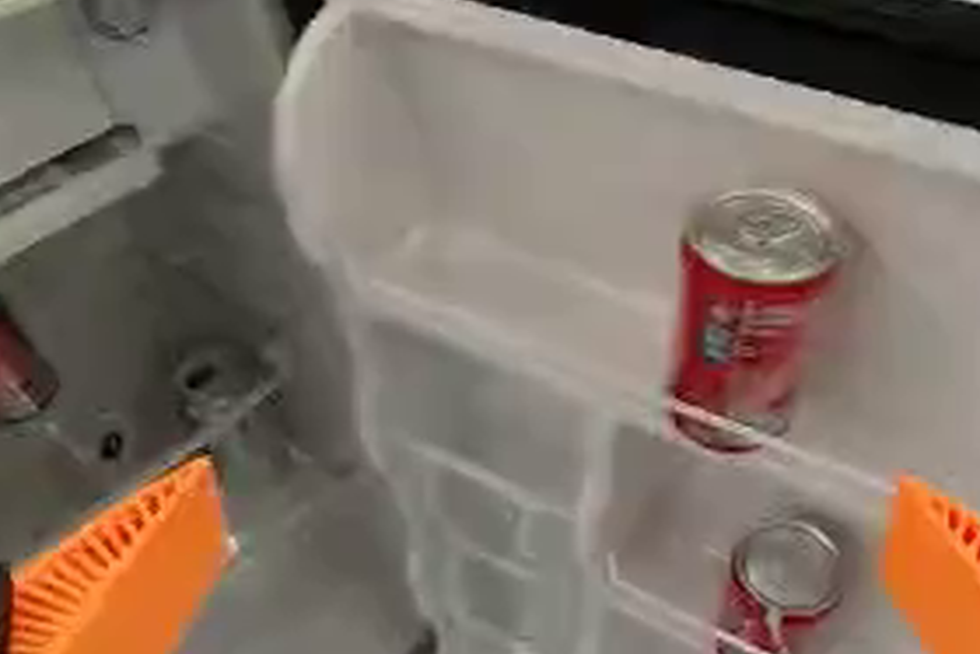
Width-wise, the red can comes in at 5 cm.
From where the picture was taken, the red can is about 30 cm away.
